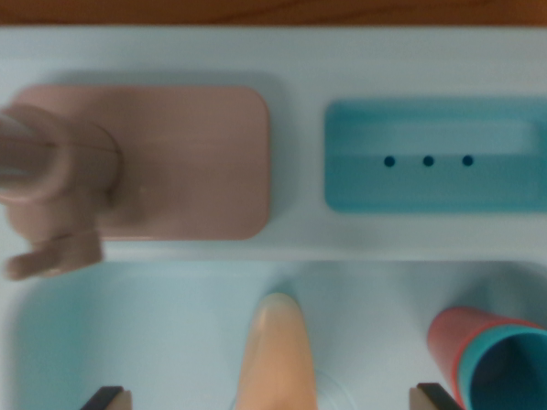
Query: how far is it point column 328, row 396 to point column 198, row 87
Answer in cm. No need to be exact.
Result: 15 cm.
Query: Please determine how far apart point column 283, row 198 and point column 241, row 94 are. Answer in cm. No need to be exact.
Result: 4 cm.
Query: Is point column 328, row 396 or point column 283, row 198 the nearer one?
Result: Point column 283, row 198.
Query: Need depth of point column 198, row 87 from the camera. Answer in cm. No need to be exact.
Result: 18 cm.
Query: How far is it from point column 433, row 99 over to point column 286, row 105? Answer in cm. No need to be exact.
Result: 5 cm.
